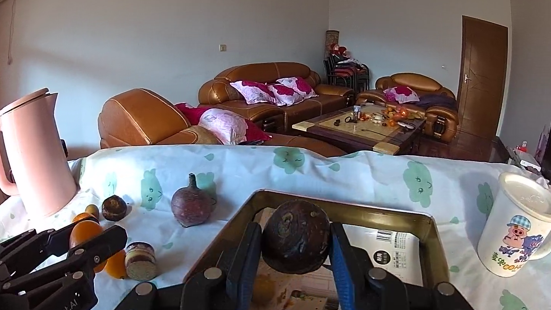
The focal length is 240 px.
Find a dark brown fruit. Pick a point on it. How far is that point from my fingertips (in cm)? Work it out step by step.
Where the fingertips would meet: at (294, 232), depth ~ 12.9 cm
Dark brown fruit: at (297, 231), depth ~ 10.4 cm
Ahead = object depth - fingertip depth = 10.4 - 12.9 = -2.5 cm
Right of the fingertips ~ 0.1 cm
Down from the fingertips ~ -0.8 cm
Total distance = sqrt(ahead**2 + right**2 + down**2) = sqrt((-2.5)**2 + 0.1**2 + (-0.8)**2) = 2.6 cm
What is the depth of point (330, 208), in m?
0.250
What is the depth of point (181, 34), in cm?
204.6
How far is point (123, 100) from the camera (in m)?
1.053
